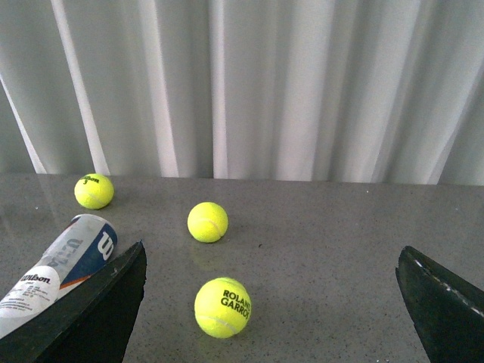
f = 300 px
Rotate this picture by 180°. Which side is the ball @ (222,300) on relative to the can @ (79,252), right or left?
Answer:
Left
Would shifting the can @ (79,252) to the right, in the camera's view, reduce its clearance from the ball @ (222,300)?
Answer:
Yes
